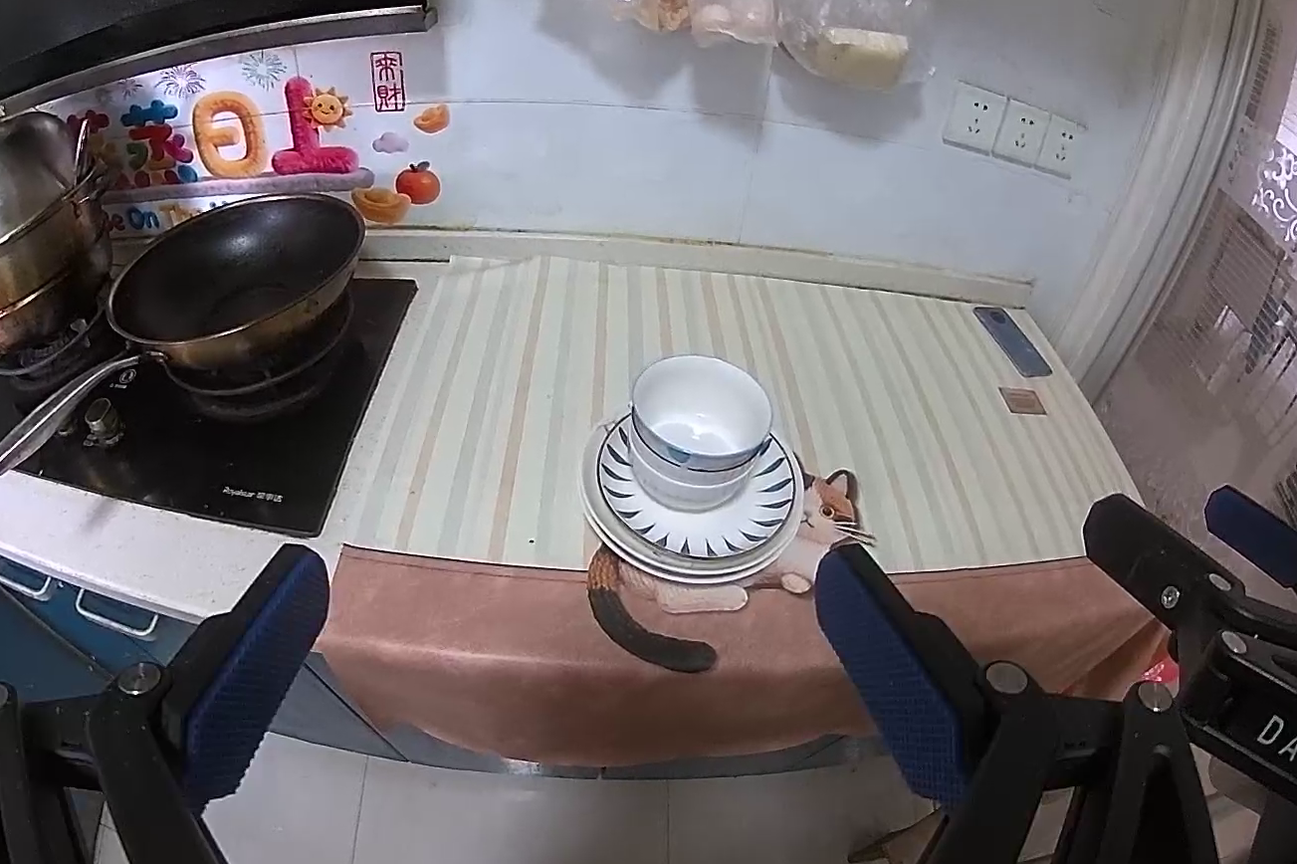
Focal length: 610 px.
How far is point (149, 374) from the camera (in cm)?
65.0
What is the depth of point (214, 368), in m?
0.542
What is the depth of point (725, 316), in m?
0.786
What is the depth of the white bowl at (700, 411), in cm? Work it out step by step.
True size ≈ 11.8 cm
Edge pixels: (632, 413), (771, 413)
Size in pixels = 771 − 632 = 139 px
Depth = focal length × true size / size in pixels = 610 × 11.8 / 139 = 51.8 cm
